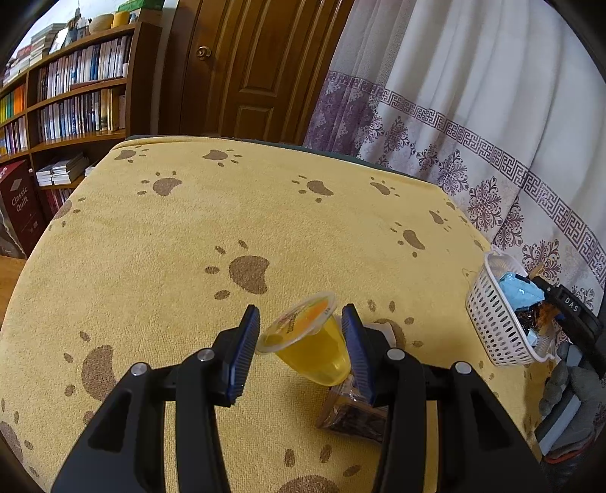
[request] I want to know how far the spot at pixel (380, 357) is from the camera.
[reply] 7.4 cm.
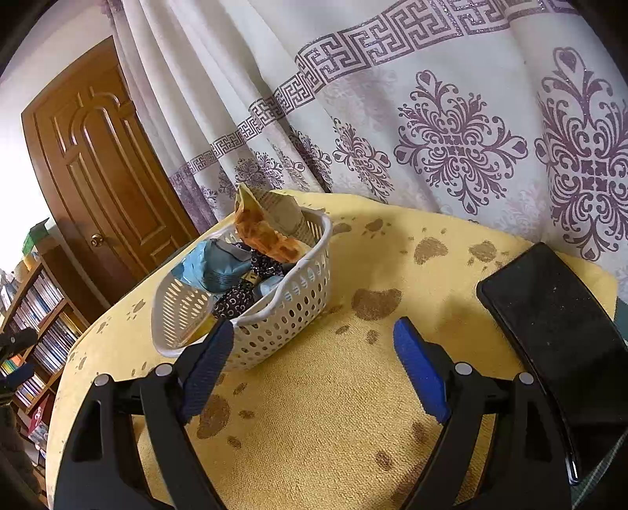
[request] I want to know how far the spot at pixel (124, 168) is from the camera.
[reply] 95.0 cm.
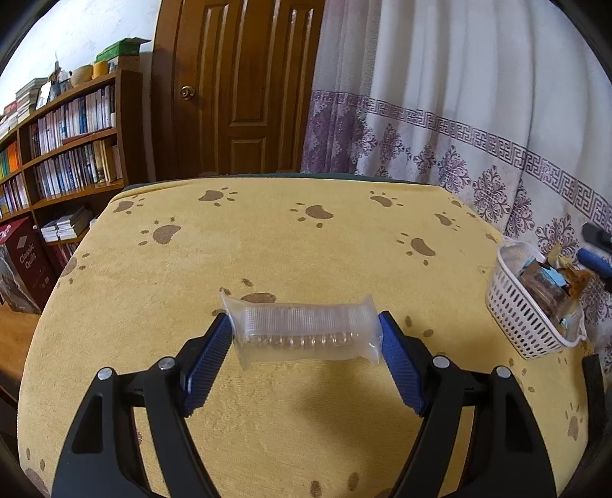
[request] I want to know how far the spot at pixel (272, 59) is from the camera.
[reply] 84.7 cm.
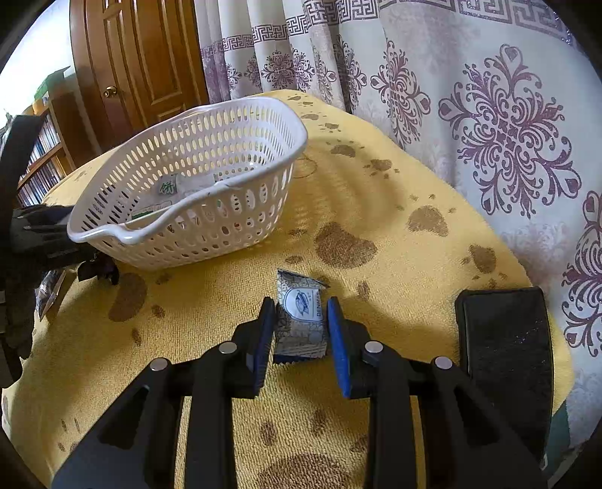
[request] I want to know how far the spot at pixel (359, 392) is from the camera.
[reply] 6.3 cm.
